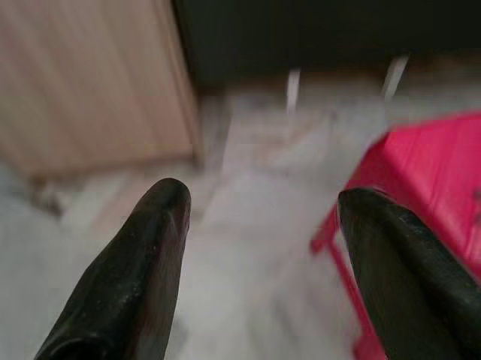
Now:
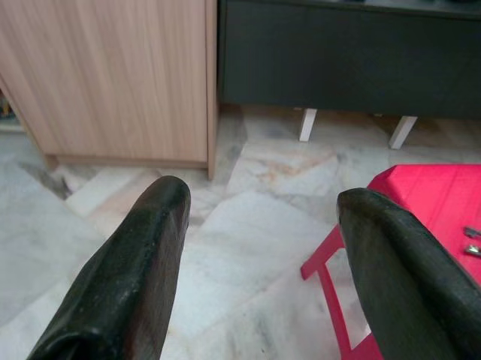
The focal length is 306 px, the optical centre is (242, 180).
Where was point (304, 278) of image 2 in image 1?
[314, 254]
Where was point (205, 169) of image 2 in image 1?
[192, 158]
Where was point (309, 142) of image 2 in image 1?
[297, 106]
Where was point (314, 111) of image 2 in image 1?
[298, 71]
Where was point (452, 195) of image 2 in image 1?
[455, 152]
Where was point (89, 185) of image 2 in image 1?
[80, 200]
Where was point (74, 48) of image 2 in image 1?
[19, 61]
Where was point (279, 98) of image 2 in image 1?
[256, 68]
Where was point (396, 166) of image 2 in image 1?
[391, 131]
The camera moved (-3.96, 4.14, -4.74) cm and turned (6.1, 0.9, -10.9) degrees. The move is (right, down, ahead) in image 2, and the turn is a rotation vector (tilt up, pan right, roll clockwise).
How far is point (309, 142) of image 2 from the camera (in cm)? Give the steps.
In image 1: (297, 106)
Lens distortion: small
Corrected for the turn = (297, 106) rotated by (-6.1, -0.9, 10.9) degrees = (301, 151)
Disparity in y = 151 − 142 = 9 px, too small to triangulate
Depth ≈ 127.0 cm
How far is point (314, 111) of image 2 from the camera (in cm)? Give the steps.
In image 1: (298, 71)
Lens distortion: small
Corrected for the turn = (298, 71) rotated by (-6.1, -0.9, 10.9) degrees = (307, 118)
Disparity in x = 307 − 314 = -7 px, too small to triangulate
Depth ≈ 116.3 cm
